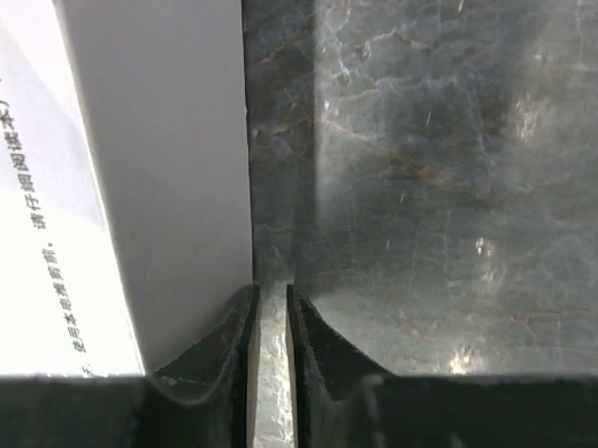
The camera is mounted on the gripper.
> How much distance separates the camera from the point at (351, 295)? Answer in centimeters. Just the number.
14.7
> Which is the more faraway one, the point at (52, 36) or the point at (225, 338)?
point at (225, 338)
> Estimate the camera's range to the point at (2, 267). Answer in centimeters. Just the number.
9.8
